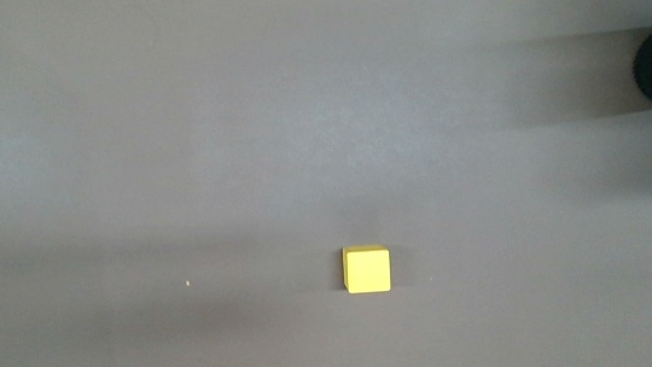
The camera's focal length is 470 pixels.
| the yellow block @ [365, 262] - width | 2 in |
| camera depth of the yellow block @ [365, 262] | 21 in |
